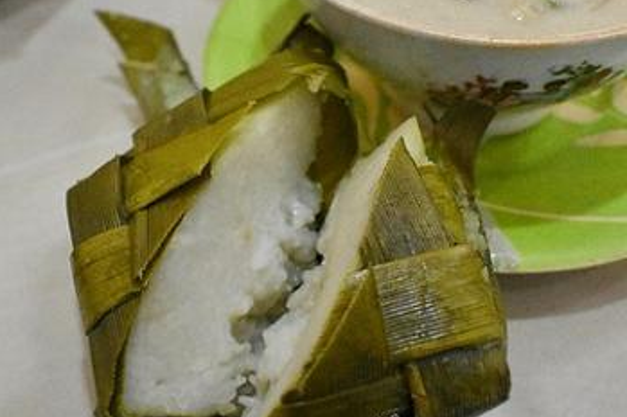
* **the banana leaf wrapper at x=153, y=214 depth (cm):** 35.0
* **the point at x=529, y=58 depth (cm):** 36.7
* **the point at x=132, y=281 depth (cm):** 34.2
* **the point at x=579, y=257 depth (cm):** 36.9
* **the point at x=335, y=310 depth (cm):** 32.3
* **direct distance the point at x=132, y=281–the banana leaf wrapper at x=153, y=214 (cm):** 1.8
